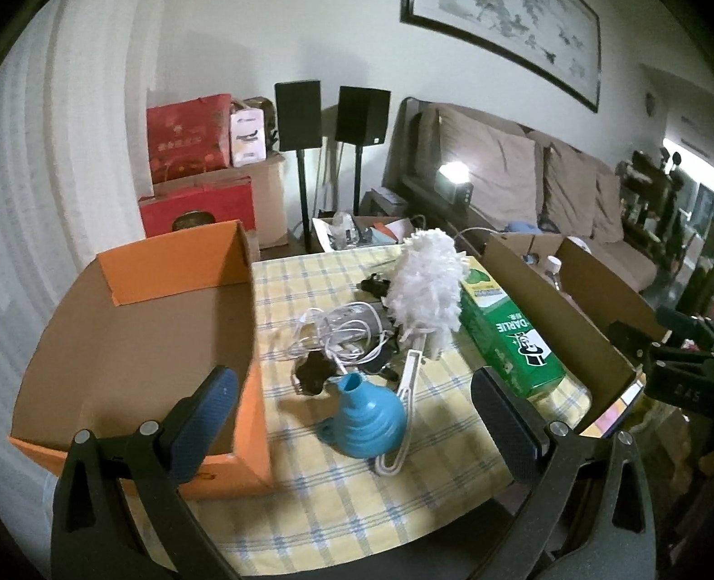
Find the depth of the blue funnel near 364,417.
a. 18 centimetres
b. 30 centimetres
a
Where along the depth axis is the spot at pixel 290,426, counting from the camera?
a. 50 centimetres
b. 74 centimetres
c. 22 centimetres
d. 33 centimetres
c
Estimate the camera's range to the checked tablecloth near 357,492.
a. 18 centimetres
b. 35 centimetres
a
Find the depth of the orange box near 142,341.
a. 27 centimetres
b. 19 centimetres
a
what is distance of the white fluffy duster near 427,292 to the camera
a. 26 centimetres
b. 18 centimetres
a
